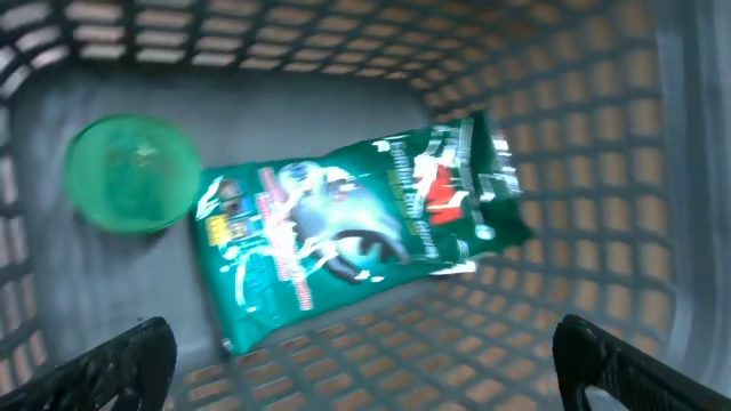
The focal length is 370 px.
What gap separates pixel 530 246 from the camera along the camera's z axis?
0.34m

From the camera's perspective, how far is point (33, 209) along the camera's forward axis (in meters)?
0.23

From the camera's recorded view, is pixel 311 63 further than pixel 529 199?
No

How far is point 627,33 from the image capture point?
25.1 cm

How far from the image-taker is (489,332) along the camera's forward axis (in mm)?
302

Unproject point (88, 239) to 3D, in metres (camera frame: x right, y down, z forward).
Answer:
(-0.189, 0.022, 0.249)

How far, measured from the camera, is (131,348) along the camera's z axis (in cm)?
7.6

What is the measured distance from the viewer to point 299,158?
1.037 feet

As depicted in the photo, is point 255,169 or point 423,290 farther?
point 423,290

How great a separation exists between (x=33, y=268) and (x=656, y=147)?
41.8 centimetres

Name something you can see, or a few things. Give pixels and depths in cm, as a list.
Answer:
- packet [354,228]: 31.4 cm
- lid [128,174]: 19.6 cm
- basket [571,148]: 30.1 cm

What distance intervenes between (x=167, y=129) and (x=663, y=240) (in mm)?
334

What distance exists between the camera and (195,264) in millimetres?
282

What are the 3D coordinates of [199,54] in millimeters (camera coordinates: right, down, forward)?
(-120, -110, 265)

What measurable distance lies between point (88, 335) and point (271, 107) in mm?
215

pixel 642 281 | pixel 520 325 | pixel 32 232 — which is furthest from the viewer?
pixel 520 325

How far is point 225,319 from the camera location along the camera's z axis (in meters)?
0.27

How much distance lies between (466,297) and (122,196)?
0.30 metres
